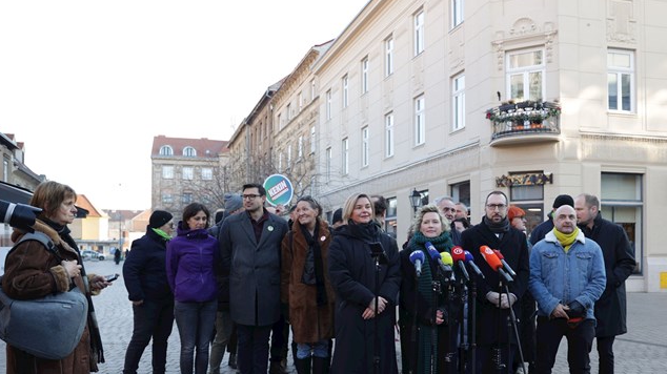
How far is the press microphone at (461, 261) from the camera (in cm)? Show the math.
Edge pixels: (455, 245), (465, 281)
Actual size parallel to the image plane ≈ 27.8 cm
Size in pixels = √((465 − 455)² + (281 − 245)²) = 37 px
Focal length ≈ 580 px
Depth = focal length × actual size / size in pixels = 580 × 27.8 / 37 = 435.8 cm
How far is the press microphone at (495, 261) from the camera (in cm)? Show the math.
Edge pixels: (483, 245), (511, 281)
Actual size parallel to the image plane ≈ 33.5 cm
Size in pixels = √((511 − 483)² + (281 − 245)²) = 46 px
Depth = focal length × actual size / size in pixels = 580 × 33.5 / 46 = 422.4 cm
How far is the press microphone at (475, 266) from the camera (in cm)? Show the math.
Edge pixels: (464, 250), (481, 278)
Actual size parallel to the image plane ≈ 24.0 cm
Size in pixels = √((481 − 464)² + (278 − 250)²) = 33 px
Depth = focal length × actual size / size in pixels = 580 × 24.0 / 33 = 421.8 cm
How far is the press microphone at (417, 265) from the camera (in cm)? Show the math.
Edge pixels: (411, 252), (421, 275)
Actual size parallel to the image plane ≈ 17.6 cm
Size in pixels = √((421 − 411)² + (275 − 252)²) = 25 px
Depth = focal length × actual size / size in pixels = 580 × 17.6 / 25 = 408.3 cm
